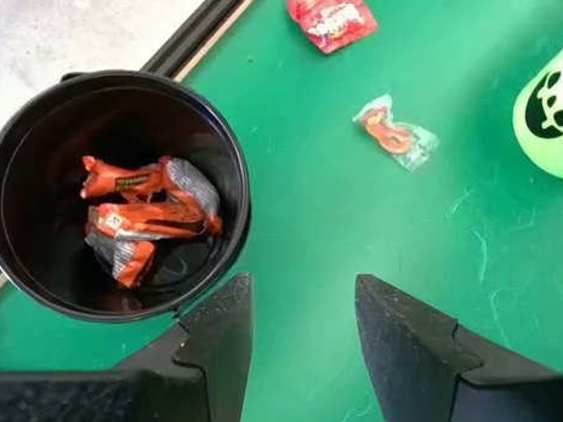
To protect a centred gripper from the round black cup, on which side should a bumper pad go, right or left?
Left.
If a robot told to pick up whichever of the round black cup or the red candy at (x=335, y=22) is on the left grabbed the wrong one, which did it grab?
The red candy.
